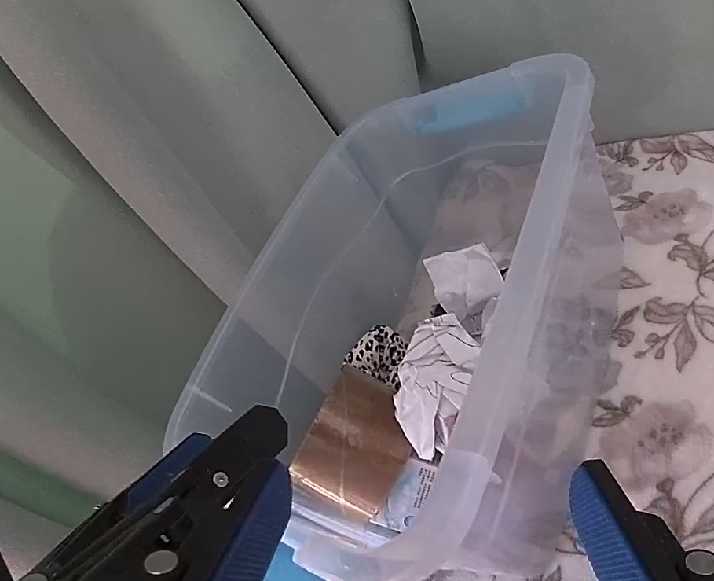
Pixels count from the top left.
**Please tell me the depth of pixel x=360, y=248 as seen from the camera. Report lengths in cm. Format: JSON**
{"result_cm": 38.2}

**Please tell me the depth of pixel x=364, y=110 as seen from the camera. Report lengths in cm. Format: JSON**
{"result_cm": 41.5}

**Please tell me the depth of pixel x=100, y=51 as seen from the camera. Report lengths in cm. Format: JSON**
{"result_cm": 28.5}

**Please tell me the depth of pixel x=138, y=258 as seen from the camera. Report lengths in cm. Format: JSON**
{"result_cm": 38.6}

